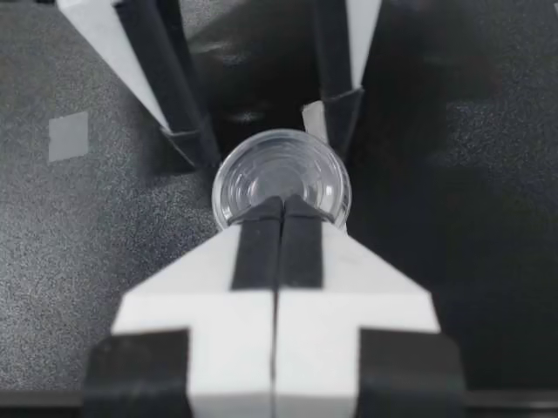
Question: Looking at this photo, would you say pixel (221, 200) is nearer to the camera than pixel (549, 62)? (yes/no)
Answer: yes

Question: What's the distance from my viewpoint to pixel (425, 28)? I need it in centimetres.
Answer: 22.6 centimeters

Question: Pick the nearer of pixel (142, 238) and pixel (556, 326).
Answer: pixel (556, 326)

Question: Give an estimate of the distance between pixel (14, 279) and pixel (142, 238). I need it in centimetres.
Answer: 5.8 centimeters

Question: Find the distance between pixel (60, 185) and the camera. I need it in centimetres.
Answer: 24.0 centimeters

